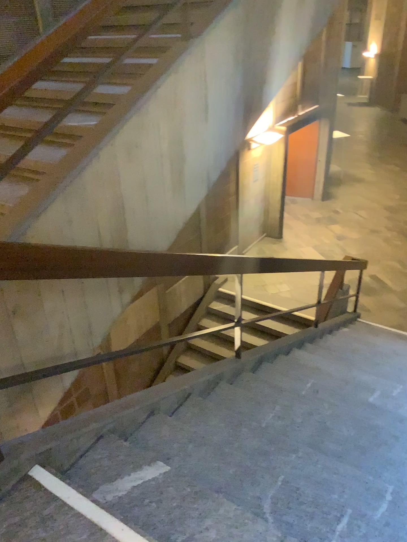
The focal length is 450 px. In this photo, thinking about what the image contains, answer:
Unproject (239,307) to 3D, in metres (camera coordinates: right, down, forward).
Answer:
(0.29, 0.33, 3.58)

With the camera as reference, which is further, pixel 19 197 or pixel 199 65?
pixel 199 65

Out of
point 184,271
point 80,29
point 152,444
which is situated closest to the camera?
point 80,29

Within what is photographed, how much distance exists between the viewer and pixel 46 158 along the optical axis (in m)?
2.69

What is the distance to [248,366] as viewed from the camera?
3324 millimetres

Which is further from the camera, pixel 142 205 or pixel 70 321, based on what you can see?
pixel 142 205

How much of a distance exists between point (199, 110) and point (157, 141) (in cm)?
40

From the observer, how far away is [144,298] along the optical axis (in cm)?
233

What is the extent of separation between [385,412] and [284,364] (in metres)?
0.88

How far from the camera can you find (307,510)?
181cm

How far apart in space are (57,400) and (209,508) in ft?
2.67

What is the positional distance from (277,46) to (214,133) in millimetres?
965

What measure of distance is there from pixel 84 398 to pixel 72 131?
1676 millimetres

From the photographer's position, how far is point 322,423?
2.68 m

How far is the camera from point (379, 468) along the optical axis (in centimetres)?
227

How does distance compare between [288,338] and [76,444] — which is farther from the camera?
[288,338]

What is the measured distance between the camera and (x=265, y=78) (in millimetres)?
2854

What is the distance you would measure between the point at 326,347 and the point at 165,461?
9.10ft

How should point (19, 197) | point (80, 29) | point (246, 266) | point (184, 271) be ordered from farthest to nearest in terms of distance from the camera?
1. point (246, 266)
2. point (184, 271)
3. point (19, 197)
4. point (80, 29)

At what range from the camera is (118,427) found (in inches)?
80.6

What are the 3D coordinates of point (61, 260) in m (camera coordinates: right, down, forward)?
(-0.49, -0.02, 1.56)

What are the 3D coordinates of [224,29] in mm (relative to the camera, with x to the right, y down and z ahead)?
(121, -1288, 2457)

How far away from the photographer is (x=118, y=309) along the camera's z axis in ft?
7.28
